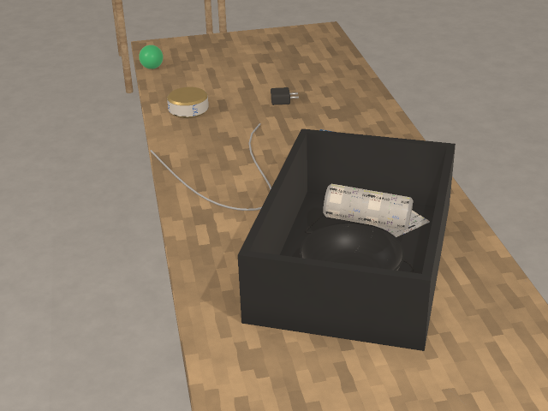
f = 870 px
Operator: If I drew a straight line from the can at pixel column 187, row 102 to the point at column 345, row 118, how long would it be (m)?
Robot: approximately 0.32 meters
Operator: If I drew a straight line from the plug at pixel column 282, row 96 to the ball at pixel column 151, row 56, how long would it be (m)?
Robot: approximately 0.35 meters
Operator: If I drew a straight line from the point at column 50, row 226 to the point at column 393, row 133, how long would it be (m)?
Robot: approximately 1.26 meters
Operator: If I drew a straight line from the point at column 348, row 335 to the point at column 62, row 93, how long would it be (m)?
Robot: approximately 2.44 meters
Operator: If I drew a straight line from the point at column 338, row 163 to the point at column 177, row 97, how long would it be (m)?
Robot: approximately 0.47 meters
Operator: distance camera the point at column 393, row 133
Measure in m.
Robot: approximately 1.72 meters
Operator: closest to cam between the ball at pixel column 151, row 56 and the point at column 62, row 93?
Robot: the ball at pixel column 151, row 56
